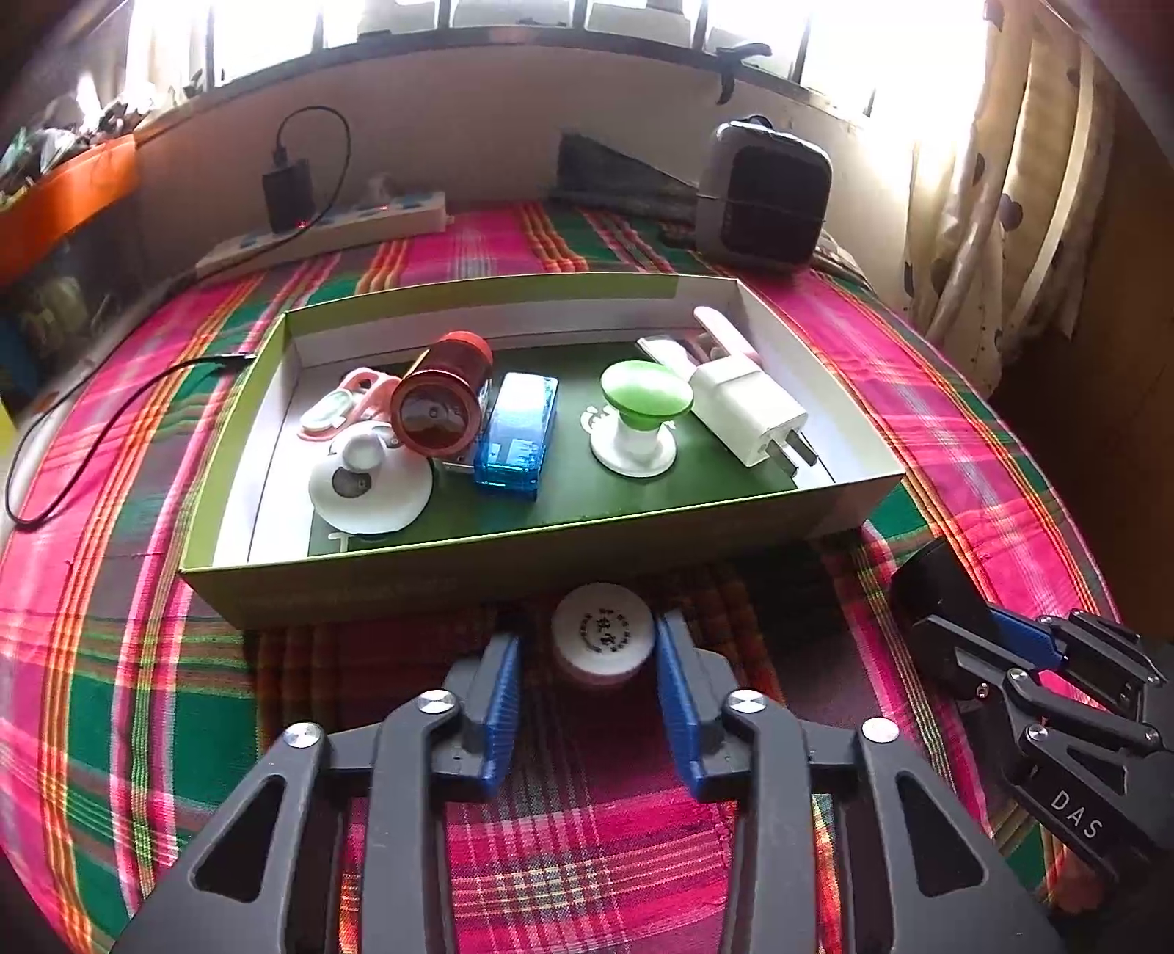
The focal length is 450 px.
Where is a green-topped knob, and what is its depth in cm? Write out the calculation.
Position in the image: (633, 442)
Edge pixels: (631, 476), (651, 363)
Span in the image = sqrt((651 - 631)^2 + (476 - 363)^2) = 115 px
Actual span: about 4.3 cm
Distance from the camera = focal length * actual span / span in the image = 450 * 4.3 / 115 = 16.8 cm
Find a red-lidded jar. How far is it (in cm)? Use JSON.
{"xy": [438, 398], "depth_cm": 13.5}
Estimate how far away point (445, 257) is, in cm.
29.7
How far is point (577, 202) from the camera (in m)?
0.419
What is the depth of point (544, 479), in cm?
16.3
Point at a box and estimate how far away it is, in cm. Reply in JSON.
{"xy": [564, 336], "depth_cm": 22.1}
